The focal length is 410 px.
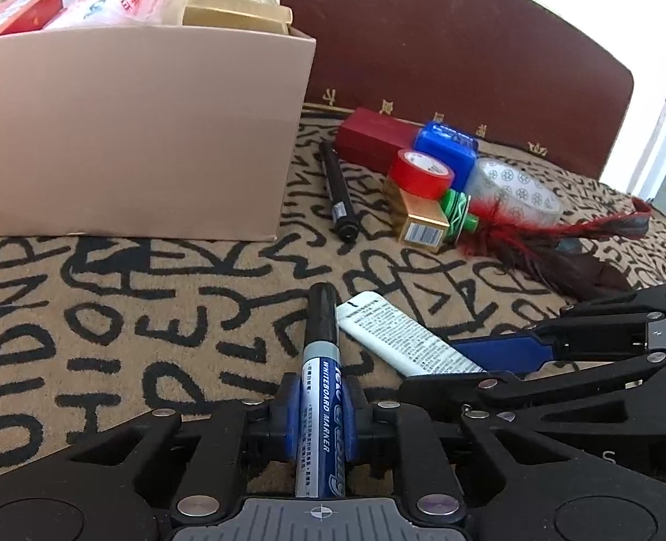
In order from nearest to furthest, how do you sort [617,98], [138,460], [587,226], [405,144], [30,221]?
[138,460], [30,221], [587,226], [405,144], [617,98]

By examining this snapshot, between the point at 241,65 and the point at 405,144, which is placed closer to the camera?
the point at 241,65

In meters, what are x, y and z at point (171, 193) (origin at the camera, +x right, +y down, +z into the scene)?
(-0.086, -0.042, 0.205)

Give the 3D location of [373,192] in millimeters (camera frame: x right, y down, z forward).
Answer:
(33, -64, 330)

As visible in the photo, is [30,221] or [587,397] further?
[30,221]

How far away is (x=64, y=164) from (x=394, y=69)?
1.313ft

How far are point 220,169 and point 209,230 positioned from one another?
0.039 m

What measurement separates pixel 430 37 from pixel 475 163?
0.723 feet

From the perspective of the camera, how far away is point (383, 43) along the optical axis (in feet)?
1.408

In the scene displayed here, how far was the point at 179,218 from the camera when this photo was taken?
216 millimetres

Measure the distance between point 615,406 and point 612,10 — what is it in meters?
0.743

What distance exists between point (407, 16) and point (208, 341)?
43.8 centimetres

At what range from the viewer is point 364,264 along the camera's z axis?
9.66 inches

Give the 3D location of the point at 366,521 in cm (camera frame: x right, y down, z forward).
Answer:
(0.6, 3.9, 5.5)

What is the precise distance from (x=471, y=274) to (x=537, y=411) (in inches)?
6.87

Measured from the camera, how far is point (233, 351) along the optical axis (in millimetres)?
170

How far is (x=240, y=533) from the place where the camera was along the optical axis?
5.2cm

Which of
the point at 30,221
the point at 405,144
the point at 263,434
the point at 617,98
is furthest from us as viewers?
the point at 617,98

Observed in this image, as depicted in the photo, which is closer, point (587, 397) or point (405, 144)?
point (587, 397)

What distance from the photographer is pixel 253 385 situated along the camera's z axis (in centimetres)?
15.9

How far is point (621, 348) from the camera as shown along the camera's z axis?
0.143m

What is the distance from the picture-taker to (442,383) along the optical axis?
15.1 cm

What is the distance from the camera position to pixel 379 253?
0.260 m
